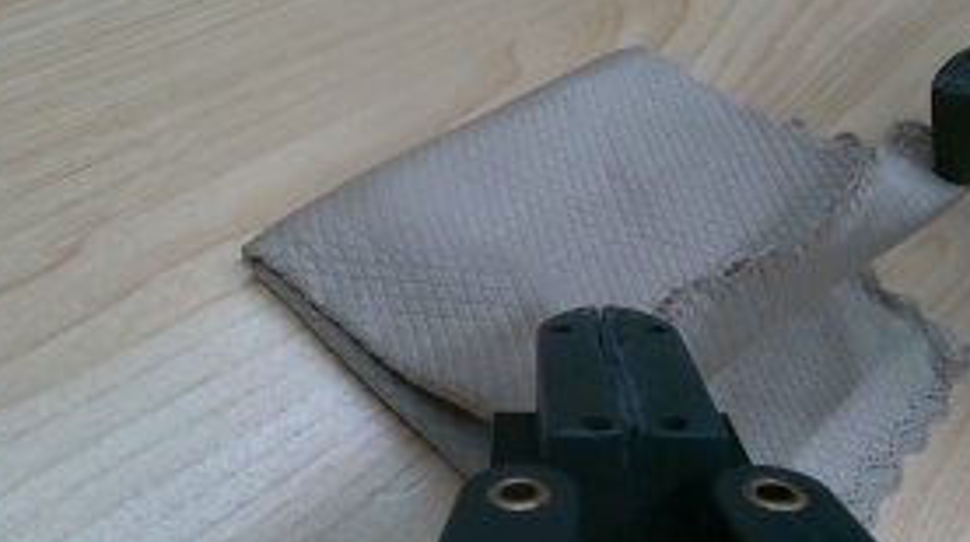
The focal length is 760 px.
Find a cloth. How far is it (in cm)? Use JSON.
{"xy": [621, 194], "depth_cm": 18.6}
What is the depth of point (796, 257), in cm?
13.8
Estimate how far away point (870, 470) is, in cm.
17.1
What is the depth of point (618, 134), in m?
0.20
